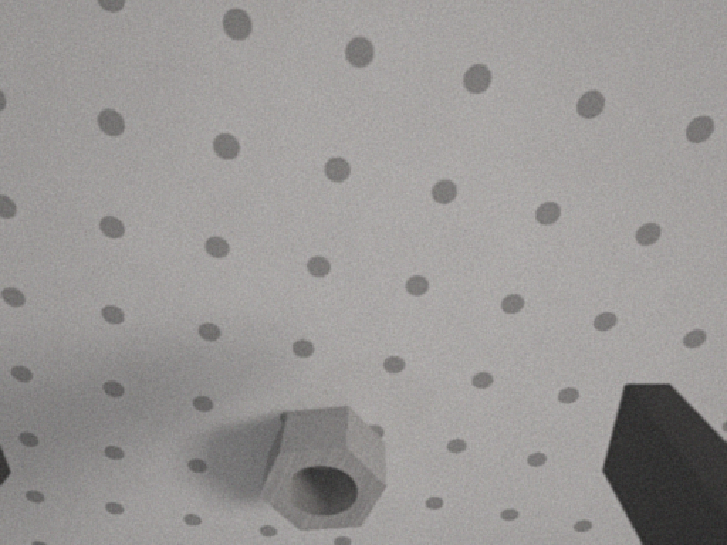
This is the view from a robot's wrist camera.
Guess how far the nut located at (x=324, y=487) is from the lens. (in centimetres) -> 16.4 cm
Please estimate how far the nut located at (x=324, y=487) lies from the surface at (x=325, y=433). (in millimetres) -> 27 mm
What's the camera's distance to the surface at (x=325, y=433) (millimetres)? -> 148 mm
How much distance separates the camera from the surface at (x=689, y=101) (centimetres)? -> 11.7 cm
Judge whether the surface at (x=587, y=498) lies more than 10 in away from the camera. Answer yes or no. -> No
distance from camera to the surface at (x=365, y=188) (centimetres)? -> 12.7 cm
